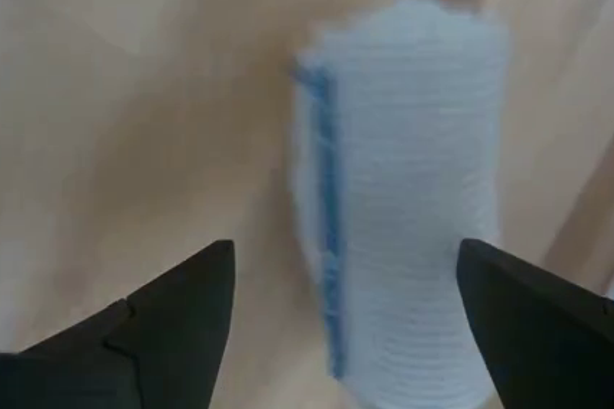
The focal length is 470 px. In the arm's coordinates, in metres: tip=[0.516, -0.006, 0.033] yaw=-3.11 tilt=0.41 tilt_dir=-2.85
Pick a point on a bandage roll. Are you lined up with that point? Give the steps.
Bandage roll: pixel (407, 196)
Going straight down, the gripper lands at: (320, 234)
Error right in the image ≈ 0.018 m
Error up in the image ≈ 0.011 m
Image right, in the arm's axes = (cos(yaw), sin(yaw)) = (cos(-3.11), sin(-3.11)) = (-1.000, -0.032)
Image up, in the arm's axes = (-sin(yaw), cos(yaw)) = (0.032, -1.000)
Move = error right × image right + error up × image up = 0.018 × (-1.000, -0.032) + 0.011 × (0.032, -1.000) = (-0.018, -0.012) m
New position = tip + move = (0.516, -0.006) + (-0.018, -0.012) = (0.498, -0.018) m
Length of the move = √((-0.018)² + (-0.012)²) = 0.022 m
Lined up (within 0.02 m)? 0.022 ≥ 0.02, so no
